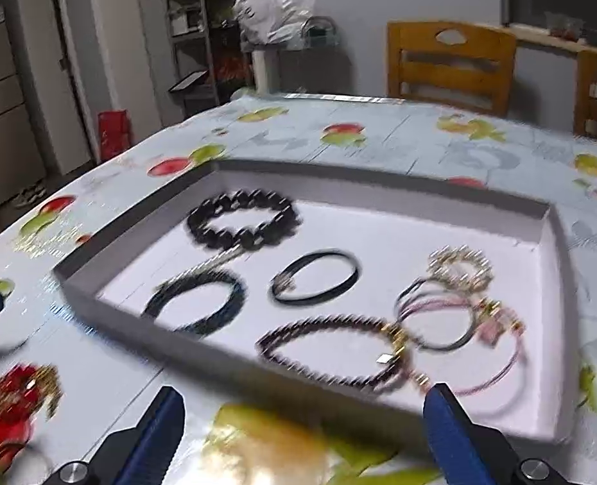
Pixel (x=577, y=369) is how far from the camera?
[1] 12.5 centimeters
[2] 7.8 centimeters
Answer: 1
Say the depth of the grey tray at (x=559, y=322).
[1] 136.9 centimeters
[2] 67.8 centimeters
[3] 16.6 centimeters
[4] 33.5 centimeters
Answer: 3
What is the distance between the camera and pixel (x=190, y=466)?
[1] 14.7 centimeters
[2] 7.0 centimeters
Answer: 1
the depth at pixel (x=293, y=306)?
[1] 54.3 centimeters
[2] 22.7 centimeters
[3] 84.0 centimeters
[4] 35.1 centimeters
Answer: 2
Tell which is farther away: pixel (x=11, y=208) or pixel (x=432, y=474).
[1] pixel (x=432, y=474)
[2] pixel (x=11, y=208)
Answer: 2
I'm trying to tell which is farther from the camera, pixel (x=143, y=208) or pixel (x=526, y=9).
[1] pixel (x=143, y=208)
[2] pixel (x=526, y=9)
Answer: 2
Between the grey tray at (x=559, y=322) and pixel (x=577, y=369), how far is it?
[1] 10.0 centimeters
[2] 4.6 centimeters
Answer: 2
